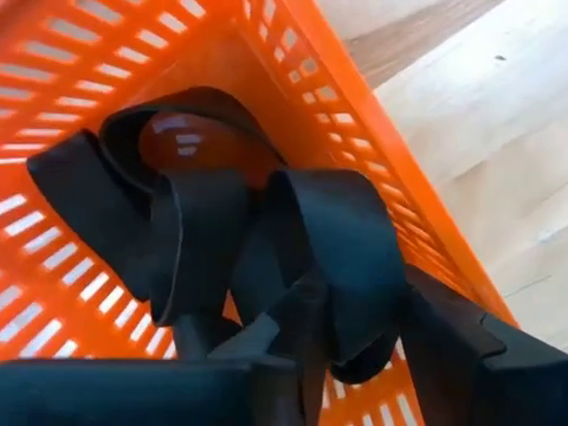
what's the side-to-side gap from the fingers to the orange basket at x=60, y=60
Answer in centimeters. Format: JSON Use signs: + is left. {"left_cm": 7.1}
